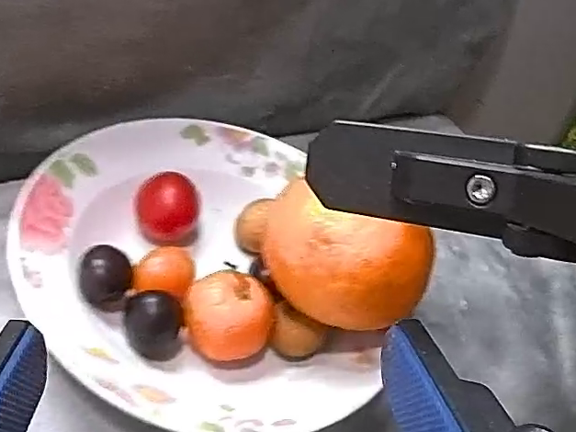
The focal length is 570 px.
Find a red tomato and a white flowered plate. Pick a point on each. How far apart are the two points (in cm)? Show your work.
Red tomato: pixel (166, 204), depth ≈ 25.8 cm
White flowered plate: pixel (74, 204), depth ≈ 25.5 cm
Offset in the image plane ≈ 4.2 cm
Depth offset = 25.8 - 25.5 = 0.3 cm
Total distance = sqrt(offset in the image plane^2 + depth offset^2) = sqrt(4.2^2 + 0.3^2) = 4.2 cm
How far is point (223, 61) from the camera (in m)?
0.311
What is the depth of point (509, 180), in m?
0.093
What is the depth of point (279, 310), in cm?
22.8
